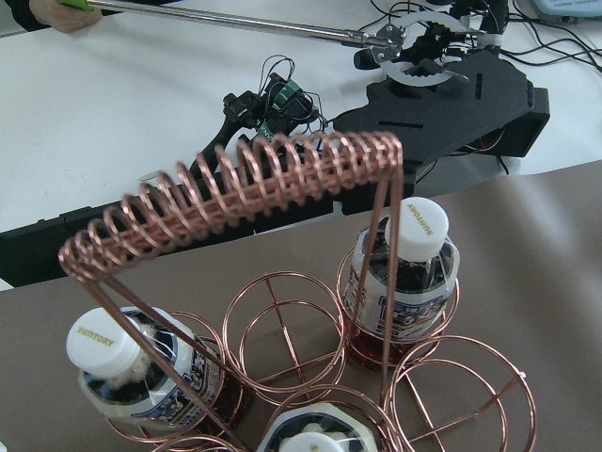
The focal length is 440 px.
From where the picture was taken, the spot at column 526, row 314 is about 16.3 inches away.
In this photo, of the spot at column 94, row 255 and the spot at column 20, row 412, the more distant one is the spot at column 20, row 412.
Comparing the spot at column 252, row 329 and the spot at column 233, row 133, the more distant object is the spot at column 233, row 133.
